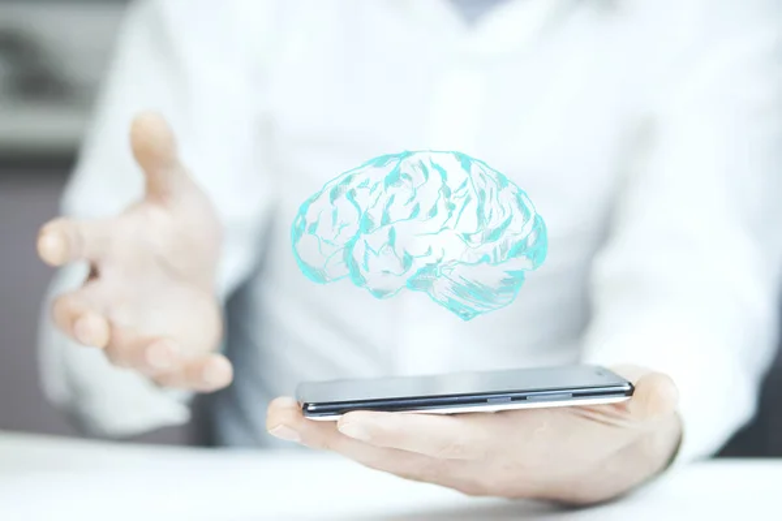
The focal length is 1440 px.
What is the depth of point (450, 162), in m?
0.646
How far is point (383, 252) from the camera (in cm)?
65.7
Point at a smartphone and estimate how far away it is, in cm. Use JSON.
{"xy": [465, 391], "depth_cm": 62.1}
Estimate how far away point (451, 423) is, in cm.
61.8
